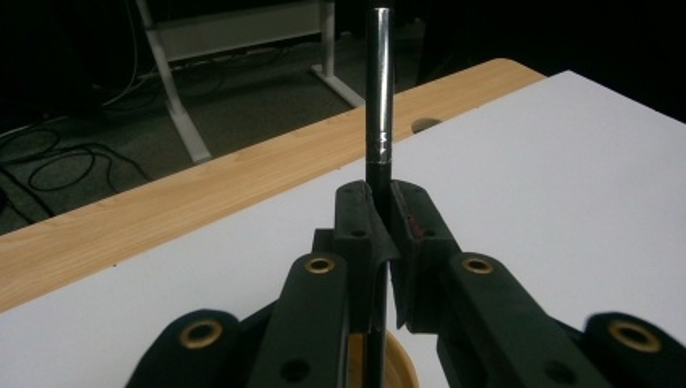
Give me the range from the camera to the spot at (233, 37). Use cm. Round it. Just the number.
148
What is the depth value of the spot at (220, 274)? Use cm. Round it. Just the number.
26
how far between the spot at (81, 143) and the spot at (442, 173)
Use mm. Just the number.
1609
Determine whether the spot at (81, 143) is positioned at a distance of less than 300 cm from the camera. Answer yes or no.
yes
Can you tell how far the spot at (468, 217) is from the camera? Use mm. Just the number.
305
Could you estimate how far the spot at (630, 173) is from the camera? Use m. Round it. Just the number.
0.35
